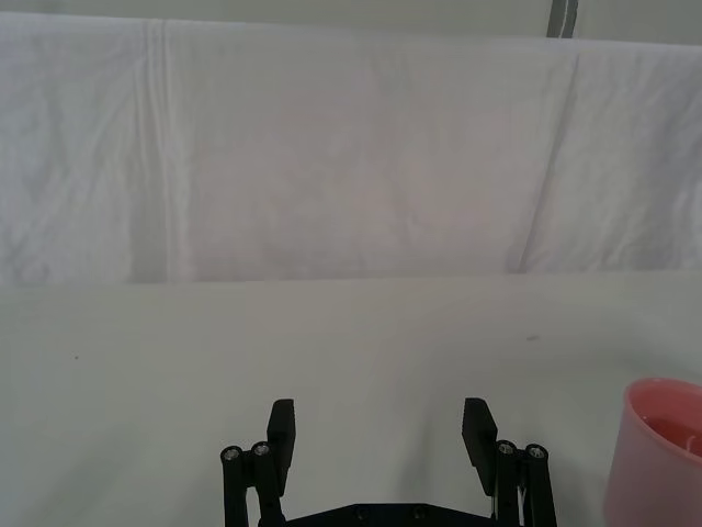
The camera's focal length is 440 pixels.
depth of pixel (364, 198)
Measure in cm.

~58.8 cm

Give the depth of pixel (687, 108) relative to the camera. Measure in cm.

~58.8 cm

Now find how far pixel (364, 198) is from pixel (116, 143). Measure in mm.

~311 mm

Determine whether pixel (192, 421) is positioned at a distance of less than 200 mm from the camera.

no

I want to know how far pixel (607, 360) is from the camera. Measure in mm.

~440 mm

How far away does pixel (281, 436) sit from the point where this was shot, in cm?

~16.4 cm

